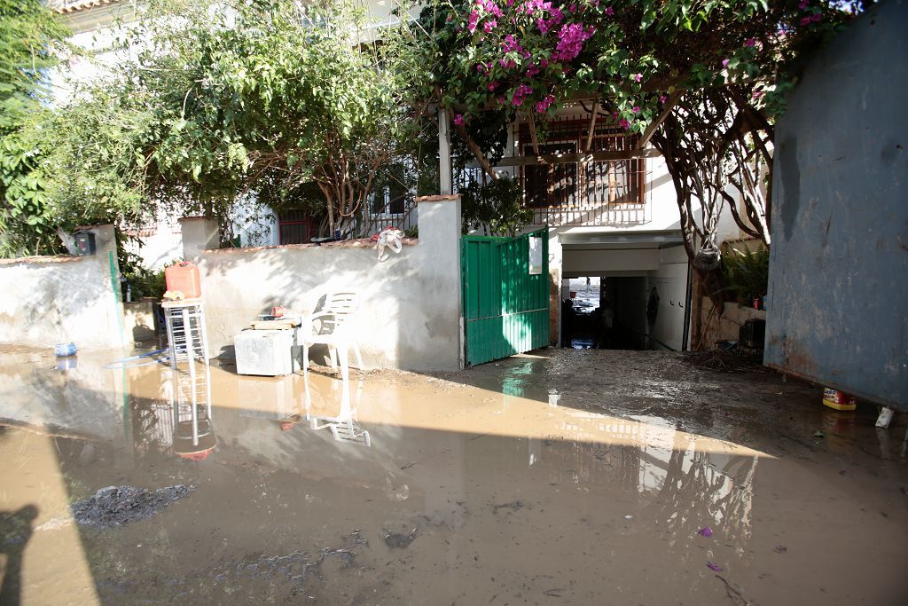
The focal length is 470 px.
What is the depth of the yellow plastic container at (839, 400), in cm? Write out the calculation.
Edges: (822, 396), (856, 406)
Real size ≈ 33.1 cm
Size in the image = √((856 - 822)² + (406 - 396)²) = 35 px
Depth = focal length × real size / size in the image = 470 × 33.1 / 35 = 444.5 cm
